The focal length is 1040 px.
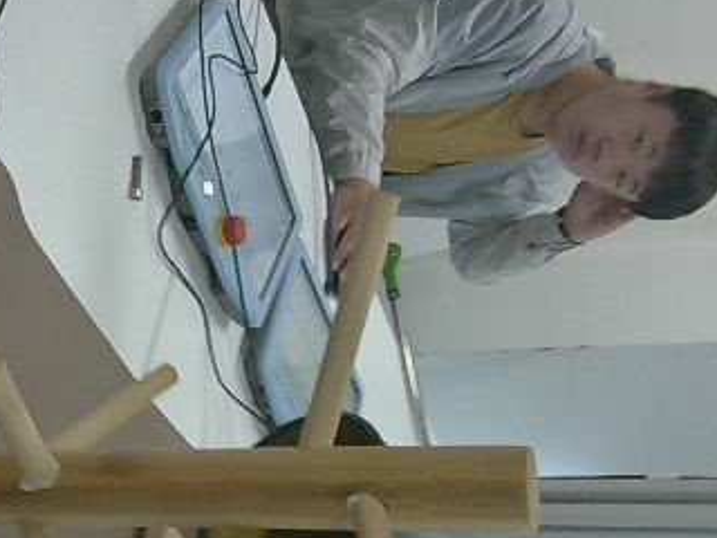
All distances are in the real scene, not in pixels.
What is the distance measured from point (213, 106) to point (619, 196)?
857 millimetres

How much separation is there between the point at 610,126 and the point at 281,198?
0.648 meters

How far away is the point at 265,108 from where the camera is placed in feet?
3.828

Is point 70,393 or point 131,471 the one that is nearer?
point 131,471

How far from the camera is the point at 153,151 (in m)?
0.956

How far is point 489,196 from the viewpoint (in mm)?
1962

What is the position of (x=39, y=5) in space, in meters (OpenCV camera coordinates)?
(-0.244, -0.203, 0.786)

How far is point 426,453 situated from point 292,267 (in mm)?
914

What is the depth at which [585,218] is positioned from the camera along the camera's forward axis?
1782mm

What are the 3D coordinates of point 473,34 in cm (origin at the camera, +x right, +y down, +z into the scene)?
(17.1, -35.3, 162.8)

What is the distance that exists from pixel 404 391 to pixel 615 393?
1169mm

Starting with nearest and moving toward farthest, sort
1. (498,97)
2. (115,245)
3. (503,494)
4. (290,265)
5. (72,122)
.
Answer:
(503,494) → (72,122) → (115,245) → (290,265) → (498,97)

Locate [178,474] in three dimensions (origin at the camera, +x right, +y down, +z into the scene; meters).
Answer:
(-0.055, 0.063, 0.316)

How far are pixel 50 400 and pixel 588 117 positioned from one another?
1.242 meters

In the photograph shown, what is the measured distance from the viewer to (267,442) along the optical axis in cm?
35.0

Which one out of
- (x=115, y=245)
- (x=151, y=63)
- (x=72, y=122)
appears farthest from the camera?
(x=151, y=63)

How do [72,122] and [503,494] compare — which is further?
[72,122]

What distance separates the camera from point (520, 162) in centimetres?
190.8

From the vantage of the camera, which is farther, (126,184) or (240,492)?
(126,184)

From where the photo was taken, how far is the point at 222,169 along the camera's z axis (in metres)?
1.037

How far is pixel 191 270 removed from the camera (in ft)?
3.331

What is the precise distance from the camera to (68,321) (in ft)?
1.968

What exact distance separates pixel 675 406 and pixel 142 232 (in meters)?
2.171
